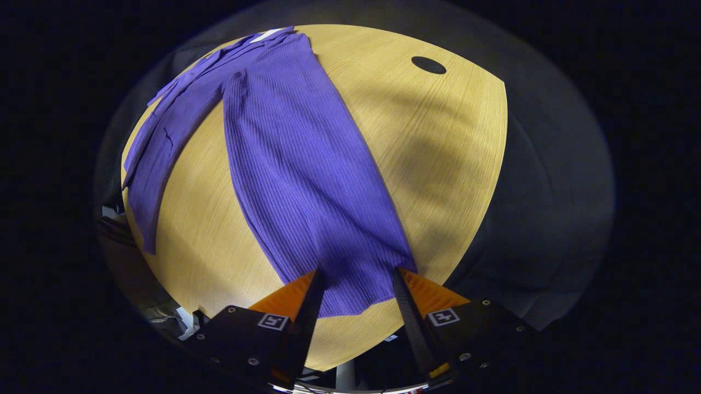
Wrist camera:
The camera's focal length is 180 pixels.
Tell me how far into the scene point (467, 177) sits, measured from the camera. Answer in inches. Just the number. 5.7
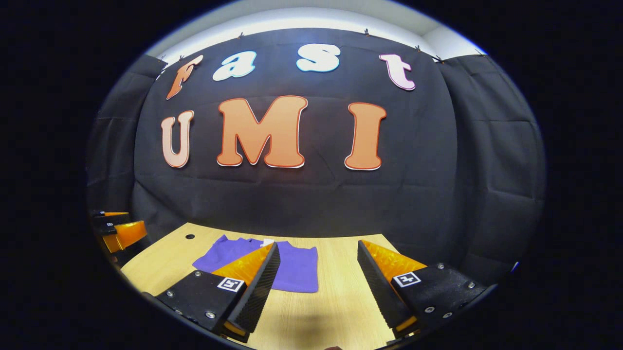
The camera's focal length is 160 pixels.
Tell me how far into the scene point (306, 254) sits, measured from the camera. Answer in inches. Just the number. 22.0
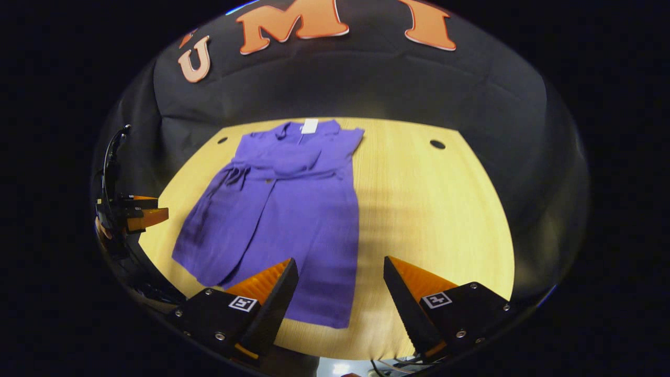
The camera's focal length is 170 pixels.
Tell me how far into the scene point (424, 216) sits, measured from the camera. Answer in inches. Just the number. 11.5
